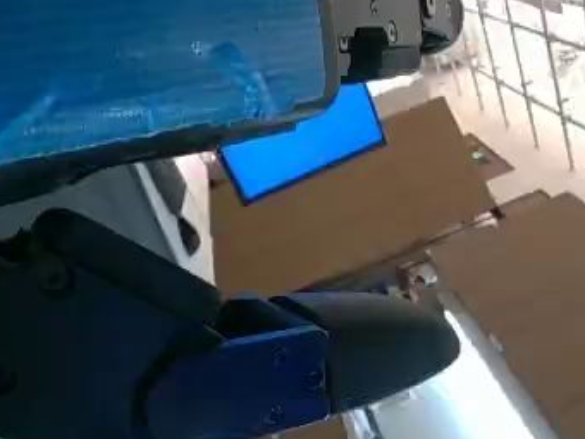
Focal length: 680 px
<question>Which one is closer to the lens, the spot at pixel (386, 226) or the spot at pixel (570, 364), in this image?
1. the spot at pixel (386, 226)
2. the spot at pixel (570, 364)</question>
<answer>2. the spot at pixel (570, 364)</answer>
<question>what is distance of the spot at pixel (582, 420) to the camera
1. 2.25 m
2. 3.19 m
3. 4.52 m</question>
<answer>1. 2.25 m</answer>
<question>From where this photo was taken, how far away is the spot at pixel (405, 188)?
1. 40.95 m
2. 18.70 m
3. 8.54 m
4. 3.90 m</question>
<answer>4. 3.90 m</answer>
